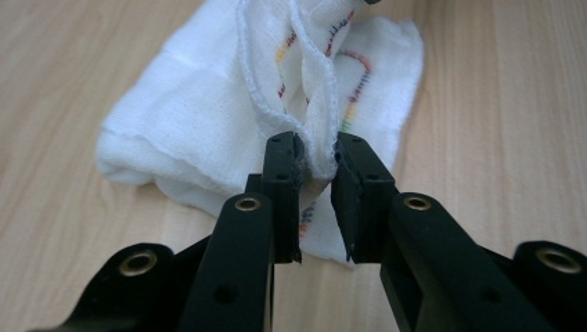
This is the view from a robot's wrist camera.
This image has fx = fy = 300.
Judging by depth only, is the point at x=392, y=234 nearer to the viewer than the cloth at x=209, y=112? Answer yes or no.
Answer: Yes.
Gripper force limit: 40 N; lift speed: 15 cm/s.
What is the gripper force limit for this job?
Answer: 40 N
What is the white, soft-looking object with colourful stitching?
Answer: It is a folded cloth or towel.
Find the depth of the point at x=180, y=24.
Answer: 20.9 centimetres.
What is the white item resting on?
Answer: A light wood-grain surface
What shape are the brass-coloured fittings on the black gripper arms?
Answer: Round, like rings
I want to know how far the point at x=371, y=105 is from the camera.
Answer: 16.0 centimetres.
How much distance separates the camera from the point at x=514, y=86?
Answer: 16.1 centimetres.
